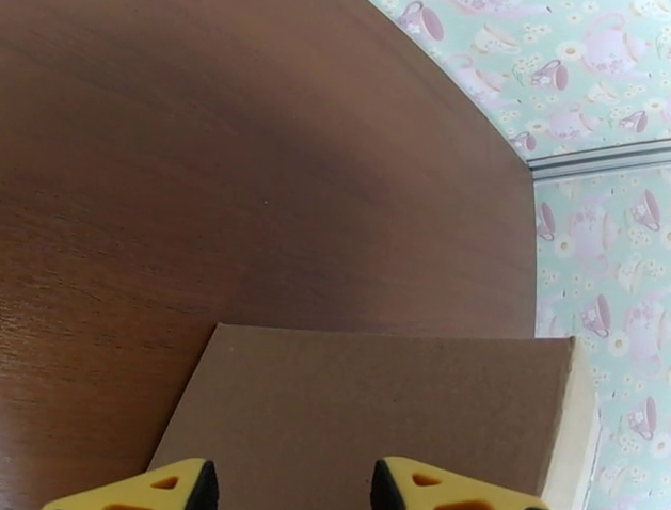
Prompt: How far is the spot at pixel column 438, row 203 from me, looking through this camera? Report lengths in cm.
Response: Approximately 39.4 centimetres.

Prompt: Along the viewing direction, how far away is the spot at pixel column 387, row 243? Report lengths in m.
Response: It's roughly 0.327 metres from the lens.

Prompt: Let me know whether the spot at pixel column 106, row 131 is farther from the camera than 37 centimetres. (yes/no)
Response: No

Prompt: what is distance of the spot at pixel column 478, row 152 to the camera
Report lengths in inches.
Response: Depth: 19.1 inches.

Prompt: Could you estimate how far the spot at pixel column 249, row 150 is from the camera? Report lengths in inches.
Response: Roughly 9.3 inches.

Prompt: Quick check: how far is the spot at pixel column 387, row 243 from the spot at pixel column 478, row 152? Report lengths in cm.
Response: Looks like 22.8 centimetres.

